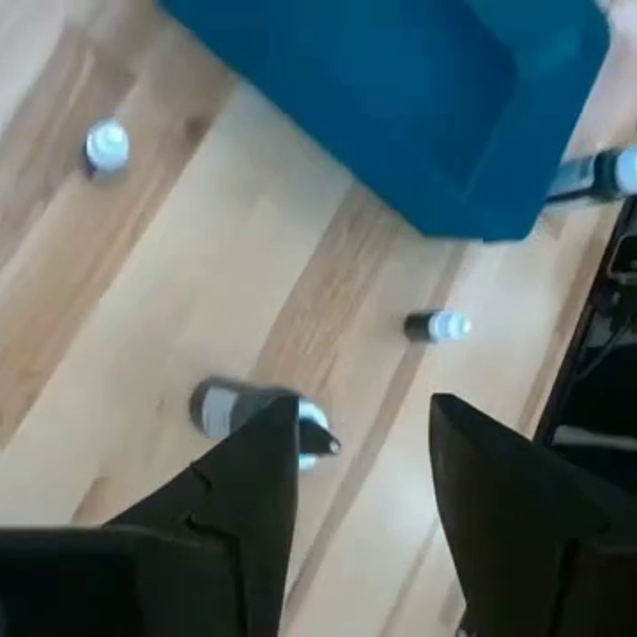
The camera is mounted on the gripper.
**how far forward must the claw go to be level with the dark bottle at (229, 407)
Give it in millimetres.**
143 millimetres

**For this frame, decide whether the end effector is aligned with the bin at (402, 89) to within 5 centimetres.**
no

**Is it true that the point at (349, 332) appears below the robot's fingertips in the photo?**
no

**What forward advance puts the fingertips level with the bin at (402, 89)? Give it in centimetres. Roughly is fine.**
31 centimetres

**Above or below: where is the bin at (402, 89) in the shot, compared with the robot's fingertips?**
above

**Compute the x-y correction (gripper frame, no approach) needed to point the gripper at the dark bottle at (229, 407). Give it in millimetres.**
left: 52 millimetres and down: 73 millimetres

